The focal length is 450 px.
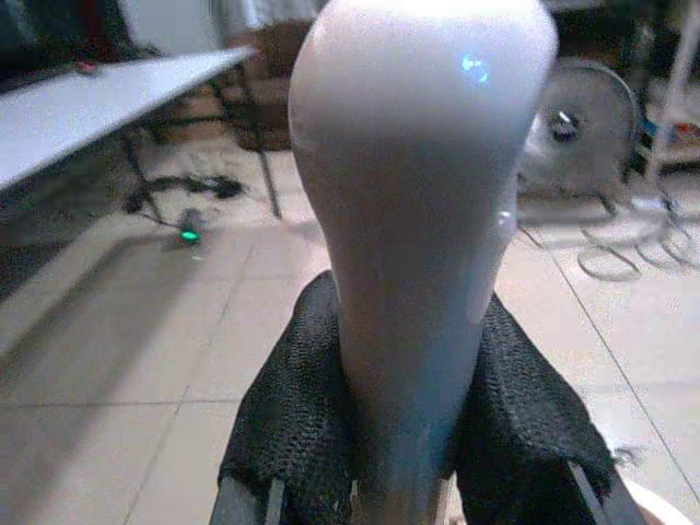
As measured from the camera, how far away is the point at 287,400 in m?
0.058

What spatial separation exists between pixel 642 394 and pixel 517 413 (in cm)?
108.1

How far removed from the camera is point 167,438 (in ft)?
3.132

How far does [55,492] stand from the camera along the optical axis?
884 millimetres

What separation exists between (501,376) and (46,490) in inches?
44.63

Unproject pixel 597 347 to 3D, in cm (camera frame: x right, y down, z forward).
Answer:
(57.3, 19.2, 103.9)

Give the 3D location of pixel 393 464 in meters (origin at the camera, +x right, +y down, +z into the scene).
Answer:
(0.006, 0.030, 0.067)

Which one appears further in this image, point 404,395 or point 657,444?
point 657,444

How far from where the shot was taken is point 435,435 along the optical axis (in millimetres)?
64

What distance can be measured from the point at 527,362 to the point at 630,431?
39.87 inches

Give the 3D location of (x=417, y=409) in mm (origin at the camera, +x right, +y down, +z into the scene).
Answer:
(9, 20, 60)

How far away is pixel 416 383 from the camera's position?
0.189 ft

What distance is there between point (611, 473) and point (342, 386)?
35mm

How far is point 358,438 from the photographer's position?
2.64 inches

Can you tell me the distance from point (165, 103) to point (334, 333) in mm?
1027

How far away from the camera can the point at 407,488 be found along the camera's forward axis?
7.1cm

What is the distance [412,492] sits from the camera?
72 mm

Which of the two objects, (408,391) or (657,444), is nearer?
(408,391)

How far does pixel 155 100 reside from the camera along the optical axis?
0.930 metres

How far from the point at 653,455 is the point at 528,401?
1.005 m
